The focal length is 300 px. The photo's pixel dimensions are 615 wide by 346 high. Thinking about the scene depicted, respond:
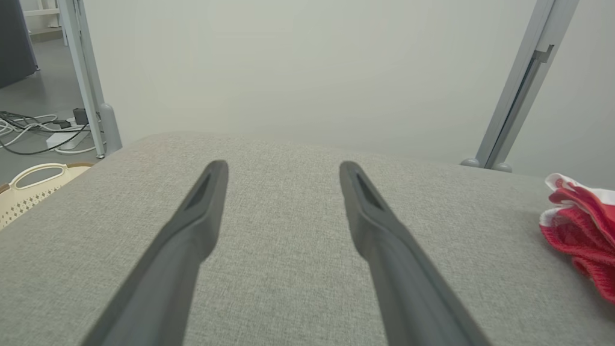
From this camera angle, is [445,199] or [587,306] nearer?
[587,306]

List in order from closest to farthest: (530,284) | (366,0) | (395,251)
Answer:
(395,251) → (530,284) → (366,0)

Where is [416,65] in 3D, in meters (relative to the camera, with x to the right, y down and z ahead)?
(0.231, -0.227, 0.619)

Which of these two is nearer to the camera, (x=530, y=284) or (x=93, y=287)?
(x=93, y=287)

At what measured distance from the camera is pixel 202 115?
2.562 ft

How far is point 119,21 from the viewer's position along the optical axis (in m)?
0.68

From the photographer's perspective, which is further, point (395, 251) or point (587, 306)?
point (587, 306)

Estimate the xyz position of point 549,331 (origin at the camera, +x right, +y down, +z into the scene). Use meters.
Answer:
(0.162, 0.107, 0.206)

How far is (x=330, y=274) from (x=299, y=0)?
566mm

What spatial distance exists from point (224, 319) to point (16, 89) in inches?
87.39

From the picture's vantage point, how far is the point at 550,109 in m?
0.62

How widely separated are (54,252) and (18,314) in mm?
57

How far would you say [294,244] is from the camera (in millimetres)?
257

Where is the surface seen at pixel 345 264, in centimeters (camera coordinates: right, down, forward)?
(3.0, 7.2, 24.2)

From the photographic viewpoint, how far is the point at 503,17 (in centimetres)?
54.6

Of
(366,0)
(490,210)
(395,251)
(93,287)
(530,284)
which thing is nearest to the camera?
(395,251)

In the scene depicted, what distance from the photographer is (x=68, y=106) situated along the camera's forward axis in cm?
139.6

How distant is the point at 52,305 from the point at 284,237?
6.78 inches

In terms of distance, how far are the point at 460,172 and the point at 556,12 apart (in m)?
0.42

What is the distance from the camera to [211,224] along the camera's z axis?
8.1 cm

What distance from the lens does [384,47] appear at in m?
0.61

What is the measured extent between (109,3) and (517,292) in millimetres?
926

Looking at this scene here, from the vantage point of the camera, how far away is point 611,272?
21.7cm
